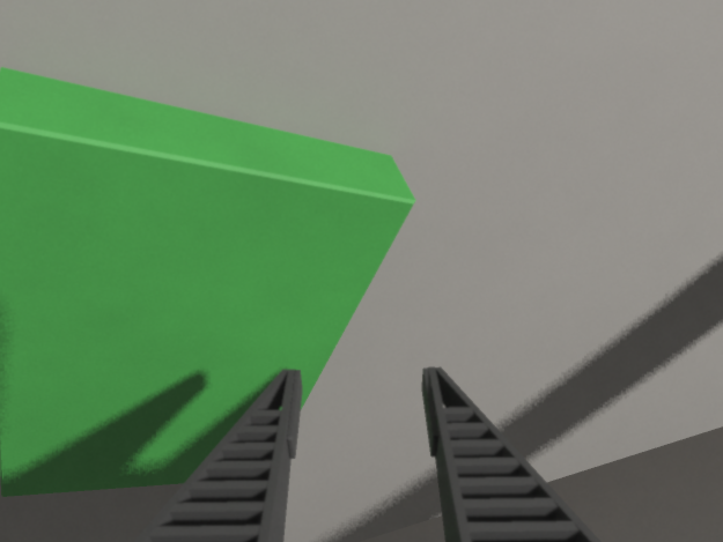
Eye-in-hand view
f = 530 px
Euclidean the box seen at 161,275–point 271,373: 6.0 cm
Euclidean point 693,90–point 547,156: 5.2 cm
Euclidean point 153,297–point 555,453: 33.7 cm
